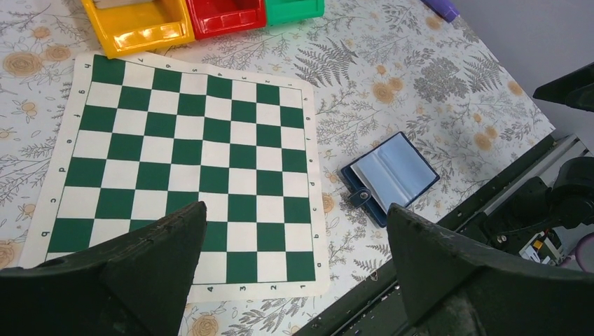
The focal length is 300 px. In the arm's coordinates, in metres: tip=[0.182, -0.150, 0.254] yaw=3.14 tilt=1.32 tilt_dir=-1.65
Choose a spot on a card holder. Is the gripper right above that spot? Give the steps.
Card holder: pixel (390, 175)
Going straight down, the gripper lands at: (238, 268)
Offset right in the picture: about 0.221 m
Offset up in the picture: about 0.145 m
Picture right, in the arm's axes = (cos(yaw), sin(yaw)) = (cos(3.14), sin(3.14)) = (-1.000, 0.002)
Picture up, in the arm's axes = (-sin(yaw), cos(yaw)) = (-0.002, -1.000)
Move = offset right * picture right + offset up * picture up = 0.221 * (-1.000, 0.002) + 0.145 * (-0.002, -1.000) = (-0.221, -0.145) m
Goal = tip + move = (0.182, -0.150) + (-0.221, -0.145) = (-0.039, -0.295) m
Distance to move = sqrt((-0.221)^2 + (-0.145)^2) = 0.264 m
Lined up (within 0.02 m)? 0.264 >= 0.02, so no
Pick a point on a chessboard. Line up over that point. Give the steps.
Chessboard: pixel (184, 132)
Going straight down, the gripper lands at: (238, 268)
Offset right in the picture: about -0.087 m
Offset up in the picture: about 0.173 m
Picture right, in the arm's axes = (cos(yaw), sin(yaw)) = (cos(3.14), sin(3.14)) = (-1.000, 0.002)
Picture up, in the arm's axes = (-sin(yaw), cos(yaw)) = (-0.002, -1.000)
Move = offset right * picture right + offset up * picture up = -0.087 * (-1.000, 0.002) + 0.173 * (-0.002, -1.000) = (0.087, -0.173) m
Goal = tip + move = (0.182, -0.150) + (0.087, -0.173) = (0.269, -0.323) m
Distance to move = sqrt(0.087^2 + (-0.173)^2) = 0.194 m
Lined up before moving (within 0.02 m)? 0.194 >= 0.02, so no
